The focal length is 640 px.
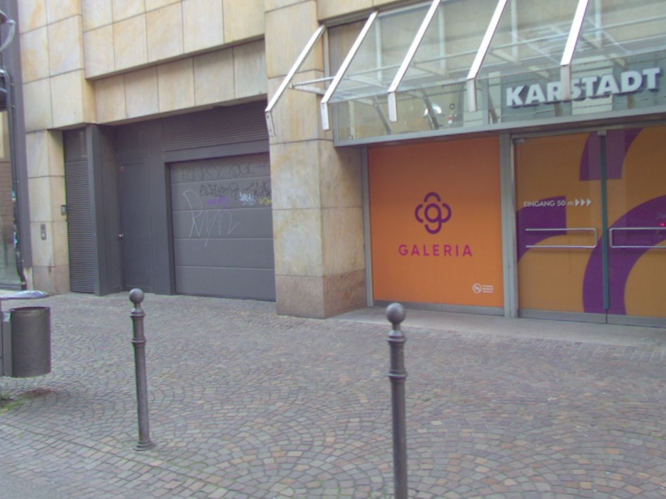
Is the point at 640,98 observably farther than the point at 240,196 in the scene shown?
No

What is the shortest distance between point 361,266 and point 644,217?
3.73 metres

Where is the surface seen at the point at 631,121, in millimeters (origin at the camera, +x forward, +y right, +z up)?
(7097, 3317, 1385)

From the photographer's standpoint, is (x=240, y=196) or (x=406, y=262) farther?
(x=240, y=196)

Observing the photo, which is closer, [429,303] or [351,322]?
[351,322]

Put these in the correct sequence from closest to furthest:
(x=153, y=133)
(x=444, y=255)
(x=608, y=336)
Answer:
1. (x=608, y=336)
2. (x=444, y=255)
3. (x=153, y=133)

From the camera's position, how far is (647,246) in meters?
7.12

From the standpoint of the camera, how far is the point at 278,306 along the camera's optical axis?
929 cm

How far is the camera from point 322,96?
27.7ft

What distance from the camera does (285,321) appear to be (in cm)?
866

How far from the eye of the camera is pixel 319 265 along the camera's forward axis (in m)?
8.54

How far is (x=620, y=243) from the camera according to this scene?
733cm

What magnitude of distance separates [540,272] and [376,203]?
2481 mm

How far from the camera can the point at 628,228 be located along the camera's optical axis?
727 centimetres

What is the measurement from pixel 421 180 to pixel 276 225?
2.48 m

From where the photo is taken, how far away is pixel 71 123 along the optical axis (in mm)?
11590

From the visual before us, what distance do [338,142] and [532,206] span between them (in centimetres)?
262

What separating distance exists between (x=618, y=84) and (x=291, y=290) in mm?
4725

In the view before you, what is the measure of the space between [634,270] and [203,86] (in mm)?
6610

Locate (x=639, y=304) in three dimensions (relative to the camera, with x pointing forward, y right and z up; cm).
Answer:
(732, 348, -60)

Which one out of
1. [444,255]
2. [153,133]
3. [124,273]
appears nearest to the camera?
[444,255]

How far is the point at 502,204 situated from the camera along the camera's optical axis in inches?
319

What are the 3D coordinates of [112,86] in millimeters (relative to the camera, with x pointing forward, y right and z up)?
(11203, -3872, 2787)
